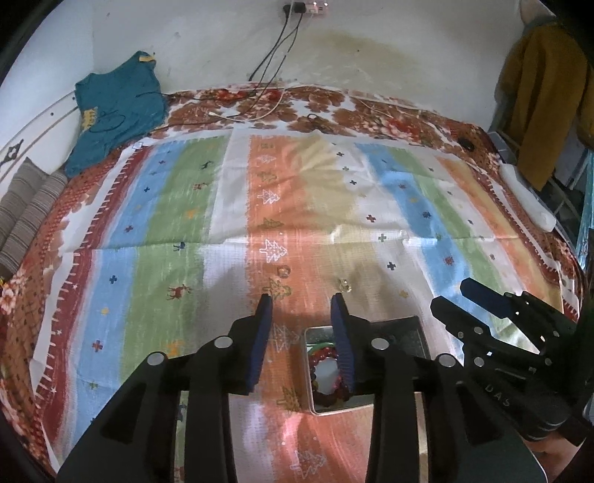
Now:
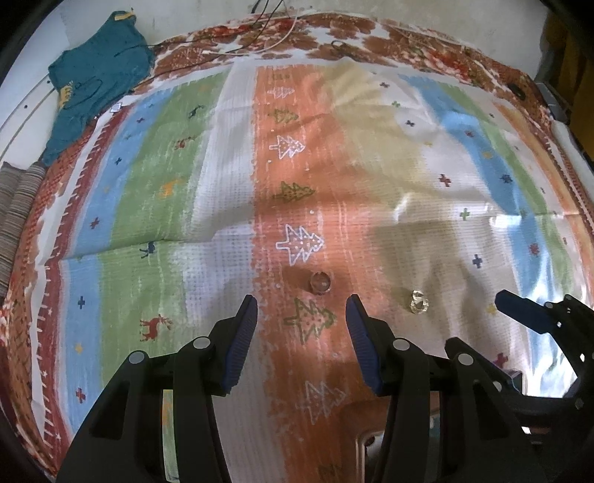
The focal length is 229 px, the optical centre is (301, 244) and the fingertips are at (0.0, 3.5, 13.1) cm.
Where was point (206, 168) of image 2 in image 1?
[217, 205]
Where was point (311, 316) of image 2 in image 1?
[278, 288]
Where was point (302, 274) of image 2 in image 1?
[273, 267]
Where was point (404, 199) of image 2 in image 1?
[337, 229]
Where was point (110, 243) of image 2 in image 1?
[144, 242]
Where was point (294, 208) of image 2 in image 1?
[271, 231]
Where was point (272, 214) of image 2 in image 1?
[258, 233]
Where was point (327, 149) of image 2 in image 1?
[293, 200]
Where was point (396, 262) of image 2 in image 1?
[330, 263]
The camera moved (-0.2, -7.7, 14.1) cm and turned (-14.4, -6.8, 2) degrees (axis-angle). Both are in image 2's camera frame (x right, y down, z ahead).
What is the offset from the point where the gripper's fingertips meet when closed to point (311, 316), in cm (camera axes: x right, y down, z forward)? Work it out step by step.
In image 1: (278, 288)
Lens distortion: small
Without the rotation = (278, 288) rotated by (14.4, 6.8, -2) degrees = (306, 230)
Parallax in y = 230 - 316 = -86 px
Pixels from centre = 230 - 244 = -14 px
Depth = (focal length × move down - pixels from centre × move ahead) / parallax = (229 × (-7.7) - (-14) × 14.1) / (-86) = (-1763.3 - (-197.4)) / (-86) = -1565.9 / (-86) = 18.2 cm
Right of the camera ≈ 0.9 cm
Down from the camera ≈ 5.9 cm
Offset = (right, down, depth) - fingertips = (0.9, 5.9, 18.2) - (0.0, 3.5, 13.1) = (0.9, 2.4, 5.1) cm
Would closing now pinch that exact spot? no
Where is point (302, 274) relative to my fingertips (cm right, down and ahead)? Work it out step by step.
In image 1: (273, 267)
Lens distortion: small
Without the rotation = (273, 267) rotated by (14.4, 6.8, -2) degrees = (300, 210)
Parallax in y = 210 - 274 = -64 px
Pixels from centre = 210 - 244 = -34 px
Depth = (focal length × move down - pixels from centre × move ahead) / parallax = (229 × (-7.7) - (-34) × 14.1) / (-64) = (-1763.3 - (-479.4)) / (-64) = -1283.9 / (-64) = 20.1 cm
Right of the camera = (x - centre x) × depth / focal length = (302 - 301) × 20.1 / 229 = 0.1 cm
Down from the camera = (y - centre y) × depth / focal length = (274 - 244) × 20.1 / 229 = 2.6 cm
Offset = (right, down, depth) - fingertips = (0.1, 2.6, 20.1) - (0.0, 3.5, 13.1) = (0.1, -0.9, 7.0) cm
Would closing now pinch that exact spot? no
